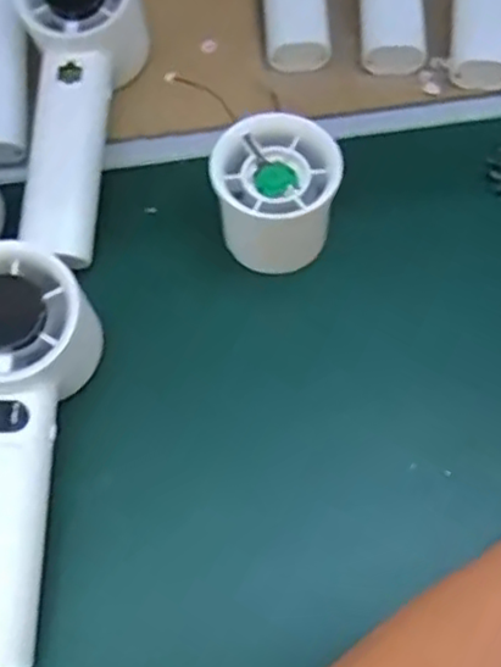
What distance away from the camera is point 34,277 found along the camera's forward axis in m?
0.32

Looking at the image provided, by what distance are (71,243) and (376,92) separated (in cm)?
18.7

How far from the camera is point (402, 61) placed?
41.6 centimetres

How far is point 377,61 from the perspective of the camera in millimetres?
418

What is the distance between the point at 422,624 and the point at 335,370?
0.13 m

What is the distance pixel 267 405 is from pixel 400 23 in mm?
219

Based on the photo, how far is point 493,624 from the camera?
0.843ft

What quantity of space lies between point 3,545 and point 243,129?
0.20m

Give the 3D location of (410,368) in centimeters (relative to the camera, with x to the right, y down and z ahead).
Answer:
(7.5, 1.6, 36.4)

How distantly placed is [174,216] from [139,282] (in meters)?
0.04

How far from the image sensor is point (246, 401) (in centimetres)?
36.2

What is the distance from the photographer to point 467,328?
372 millimetres

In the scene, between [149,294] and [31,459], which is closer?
[31,459]

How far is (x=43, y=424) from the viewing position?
310 millimetres

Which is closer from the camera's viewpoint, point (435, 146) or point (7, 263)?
point (7, 263)

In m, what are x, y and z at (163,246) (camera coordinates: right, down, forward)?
(-0.043, -0.043, 0.386)

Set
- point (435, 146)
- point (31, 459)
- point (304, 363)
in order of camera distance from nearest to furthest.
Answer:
point (31, 459) → point (304, 363) → point (435, 146)

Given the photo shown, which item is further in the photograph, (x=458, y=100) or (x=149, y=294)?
(x=458, y=100)

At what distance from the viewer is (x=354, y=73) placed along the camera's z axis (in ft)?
1.41

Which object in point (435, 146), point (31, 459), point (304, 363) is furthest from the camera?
point (435, 146)

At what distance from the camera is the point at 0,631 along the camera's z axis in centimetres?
29.0

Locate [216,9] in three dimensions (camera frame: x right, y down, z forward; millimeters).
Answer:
(-19, -184, 443)

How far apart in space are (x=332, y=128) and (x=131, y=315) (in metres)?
0.15
